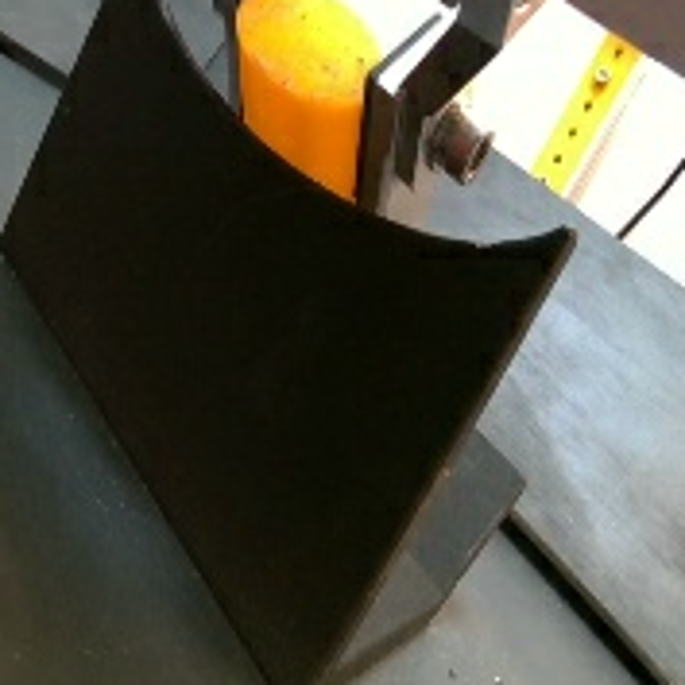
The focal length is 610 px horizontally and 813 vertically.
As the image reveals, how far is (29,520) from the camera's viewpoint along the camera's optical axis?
3.66 inches

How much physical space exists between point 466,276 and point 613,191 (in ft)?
1.62

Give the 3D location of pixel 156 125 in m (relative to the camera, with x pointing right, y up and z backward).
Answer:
(-0.042, 0.037, -0.132)

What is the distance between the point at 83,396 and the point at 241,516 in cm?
4.5

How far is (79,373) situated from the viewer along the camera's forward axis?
136 mm

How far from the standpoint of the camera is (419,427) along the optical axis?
0.10 meters

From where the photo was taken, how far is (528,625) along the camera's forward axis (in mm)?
232

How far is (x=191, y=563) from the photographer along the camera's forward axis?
11.7 cm

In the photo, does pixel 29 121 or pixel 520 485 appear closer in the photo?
pixel 520 485

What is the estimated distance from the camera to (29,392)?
117 millimetres

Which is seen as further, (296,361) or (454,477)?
(454,477)

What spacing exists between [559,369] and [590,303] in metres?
0.05

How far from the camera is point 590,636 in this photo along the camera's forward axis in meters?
0.28

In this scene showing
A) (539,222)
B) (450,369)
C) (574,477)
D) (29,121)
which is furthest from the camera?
(539,222)

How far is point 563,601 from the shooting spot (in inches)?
11.64

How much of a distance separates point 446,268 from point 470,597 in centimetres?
13.5

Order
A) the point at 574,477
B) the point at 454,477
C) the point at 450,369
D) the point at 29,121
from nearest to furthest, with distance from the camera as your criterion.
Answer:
1. the point at 450,369
2. the point at 454,477
3. the point at 29,121
4. the point at 574,477

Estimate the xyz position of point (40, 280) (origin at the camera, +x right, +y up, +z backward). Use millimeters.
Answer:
(-76, 12, -145)

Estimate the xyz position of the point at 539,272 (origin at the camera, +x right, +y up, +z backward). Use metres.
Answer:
(0.030, 0.008, -0.096)

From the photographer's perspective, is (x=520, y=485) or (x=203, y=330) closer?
(x=203, y=330)

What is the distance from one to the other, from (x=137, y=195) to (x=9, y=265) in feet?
0.15

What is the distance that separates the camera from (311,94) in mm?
113

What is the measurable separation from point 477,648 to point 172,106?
142 mm
